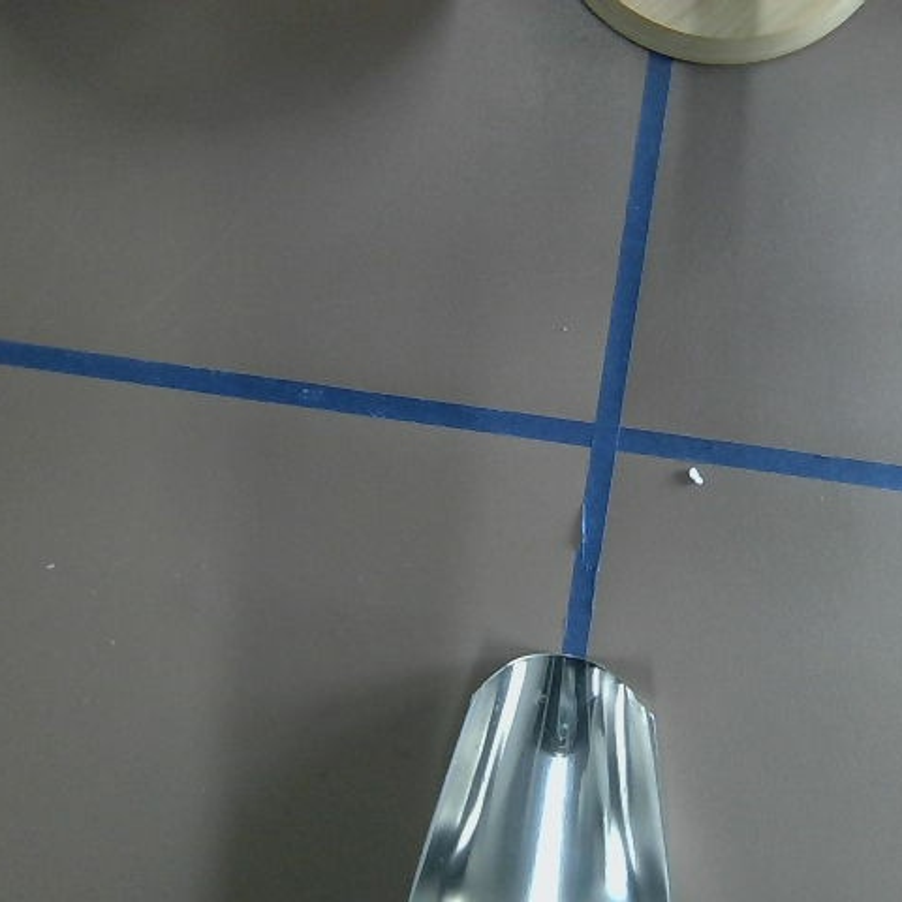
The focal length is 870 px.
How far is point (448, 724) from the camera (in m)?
0.349
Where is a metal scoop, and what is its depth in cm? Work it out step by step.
Position in the image: (547, 816)
Opposite edges: (446, 777), (656, 777)
Apparent size = 656 - 446 = 210 px
Actual size ≈ 8.1 cm
Distance from the camera = focal length × actual size / apparent size = 870 × 8.1 / 210 = 33.6 cm
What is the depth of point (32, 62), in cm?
35.6
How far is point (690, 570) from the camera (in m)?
0.350
